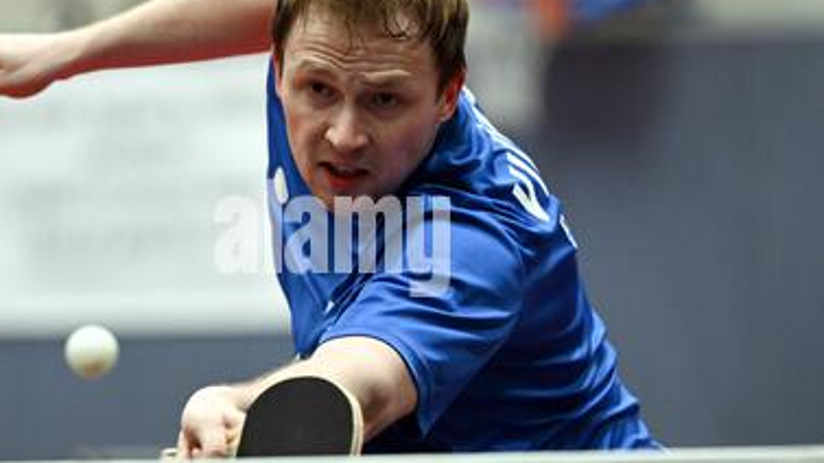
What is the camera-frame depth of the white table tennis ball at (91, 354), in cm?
553.1
